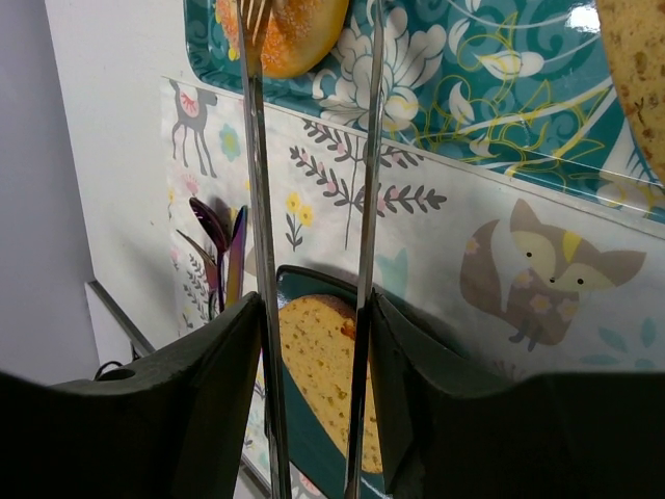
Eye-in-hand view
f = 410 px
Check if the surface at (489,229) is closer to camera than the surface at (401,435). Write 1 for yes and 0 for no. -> 0
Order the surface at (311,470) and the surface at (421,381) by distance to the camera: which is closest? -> the surface at (421,381)
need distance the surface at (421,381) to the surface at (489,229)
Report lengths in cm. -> 12.7 cm
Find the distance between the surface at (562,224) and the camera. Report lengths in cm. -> 15.9 cm
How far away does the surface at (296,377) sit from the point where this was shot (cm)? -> 26.2 cm
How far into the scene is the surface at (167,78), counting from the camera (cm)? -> 33.9 cm
